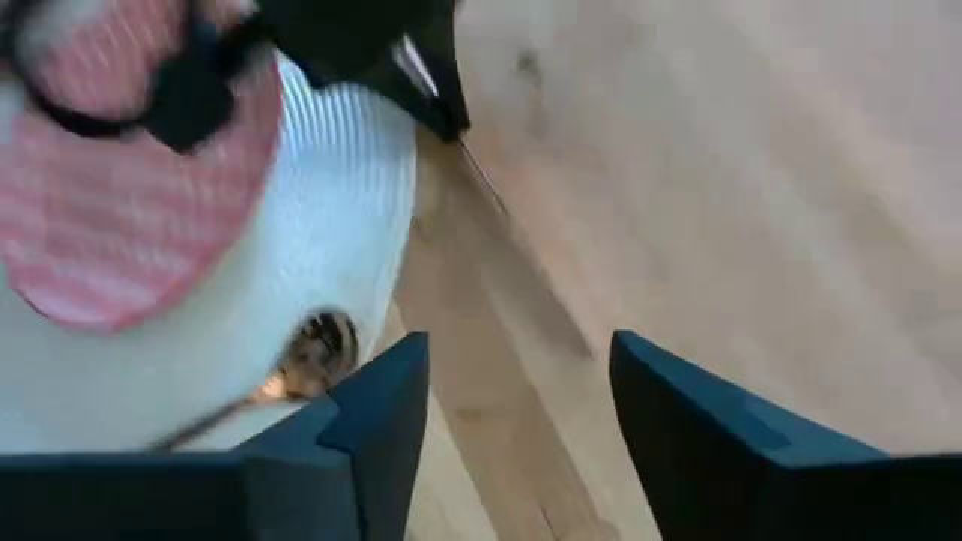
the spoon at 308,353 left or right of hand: left
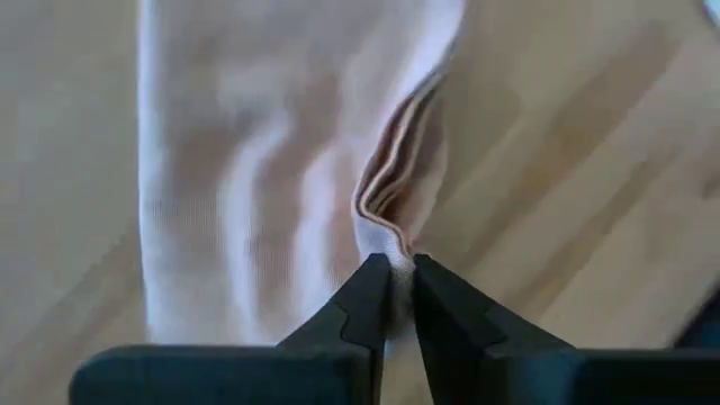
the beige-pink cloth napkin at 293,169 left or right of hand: left
